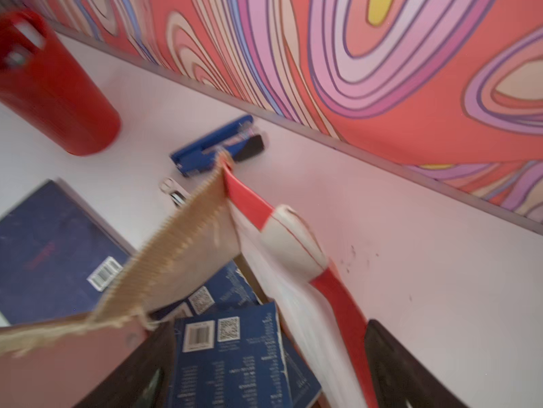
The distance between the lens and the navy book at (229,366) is 249 mm.
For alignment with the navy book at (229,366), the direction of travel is left.
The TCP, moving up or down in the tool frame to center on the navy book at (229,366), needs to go 171 mm down.
